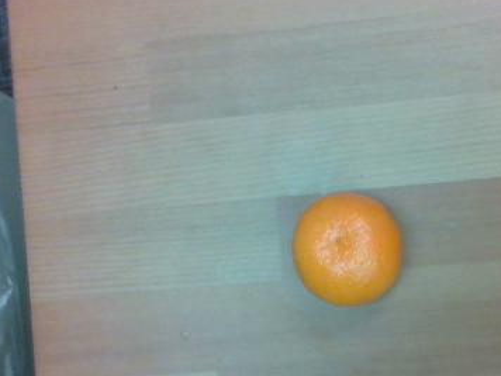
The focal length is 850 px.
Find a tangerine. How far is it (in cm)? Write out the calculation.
Pixel: (345, 248)
Endpoints: (346, 193), (346, 306)
Size in the image = 306 − 193 = 113 px
Actual size ≈ 5.1 cm
Distance = focal length × actual size / size in the image = 850 × 5.1 / 113 = 38.4 cm
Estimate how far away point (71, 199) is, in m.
0.41
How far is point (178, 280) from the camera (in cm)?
41.2
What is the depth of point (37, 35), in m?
0.42
